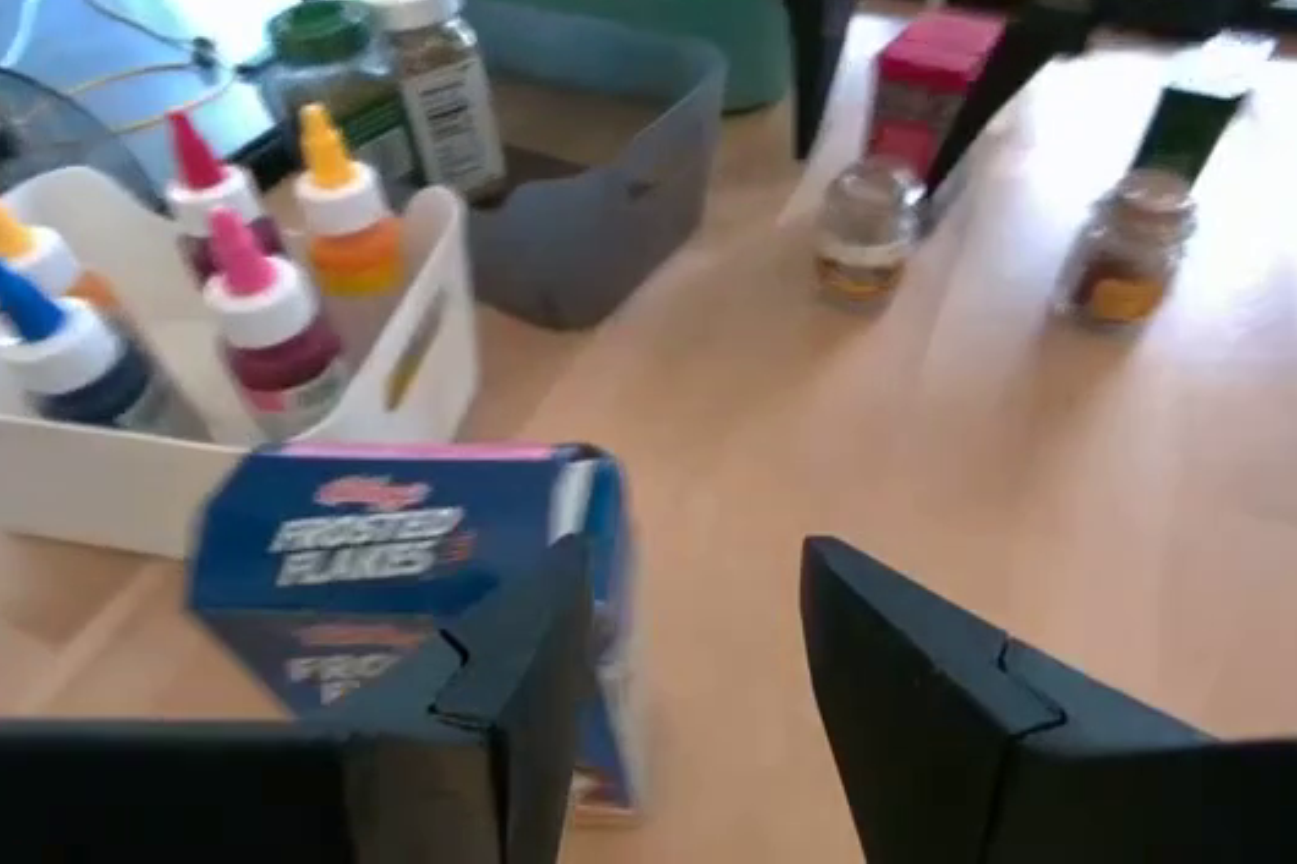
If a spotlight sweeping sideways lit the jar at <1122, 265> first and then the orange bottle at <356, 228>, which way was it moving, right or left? left
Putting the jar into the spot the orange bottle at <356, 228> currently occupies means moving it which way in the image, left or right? left
